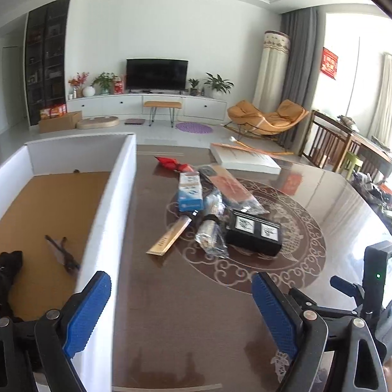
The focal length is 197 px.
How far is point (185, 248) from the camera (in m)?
0.318
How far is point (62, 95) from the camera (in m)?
2.226
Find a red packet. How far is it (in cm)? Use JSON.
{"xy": [170, 161], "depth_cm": 48.6}
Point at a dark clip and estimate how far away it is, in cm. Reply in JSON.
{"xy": [62, 250], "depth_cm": 27.8}
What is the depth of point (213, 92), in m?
2.435
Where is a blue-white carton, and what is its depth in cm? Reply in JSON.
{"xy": [190, 193], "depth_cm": 35.1}
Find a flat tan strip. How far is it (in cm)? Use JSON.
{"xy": [170, 237], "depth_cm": 30.7}
